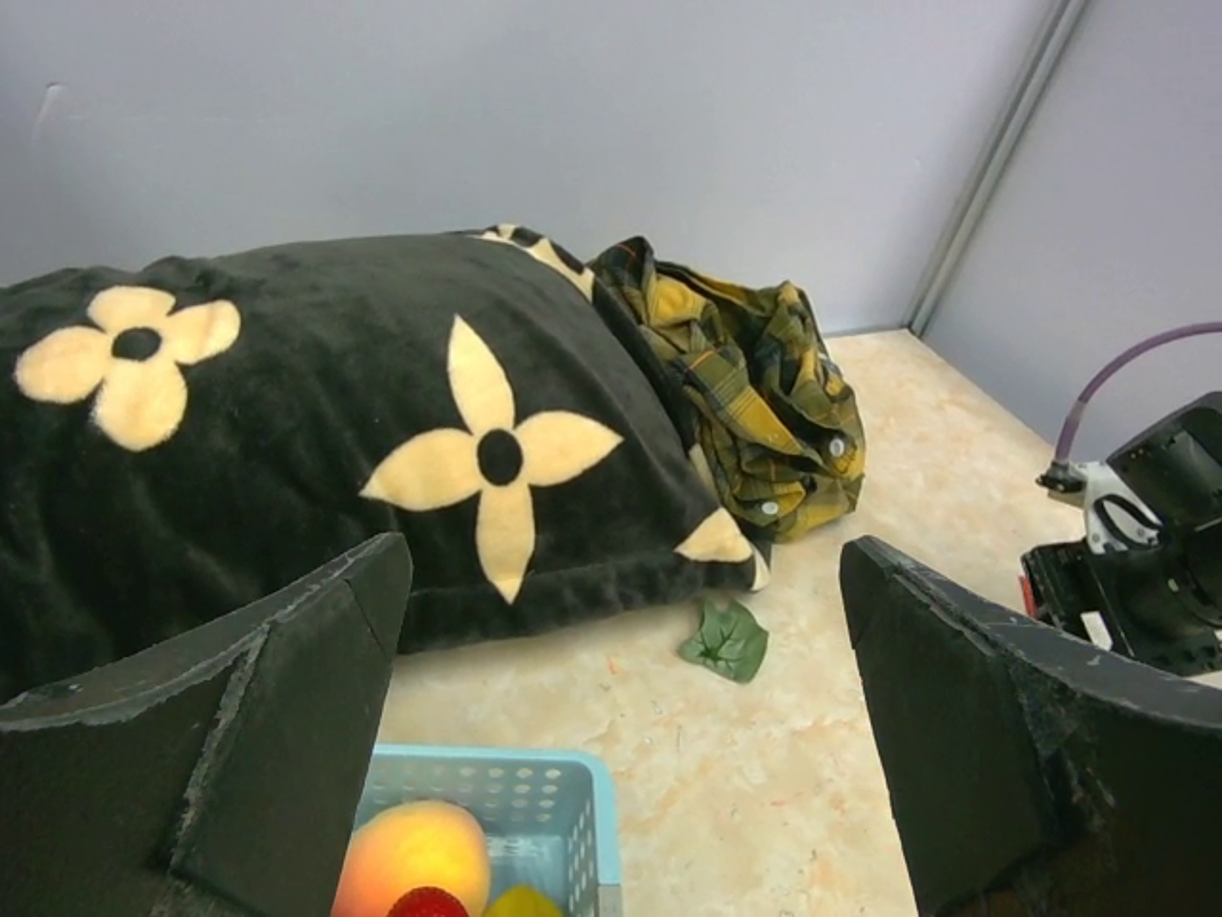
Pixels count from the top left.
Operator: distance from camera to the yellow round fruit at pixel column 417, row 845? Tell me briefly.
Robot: Somewhere near 350mm.
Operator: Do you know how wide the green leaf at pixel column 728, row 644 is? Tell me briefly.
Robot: My estimate is 51mm.
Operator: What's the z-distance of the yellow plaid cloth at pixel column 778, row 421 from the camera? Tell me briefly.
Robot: Depth: 533mm.
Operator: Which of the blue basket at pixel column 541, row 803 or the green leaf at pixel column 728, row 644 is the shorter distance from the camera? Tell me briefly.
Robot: the blue basket
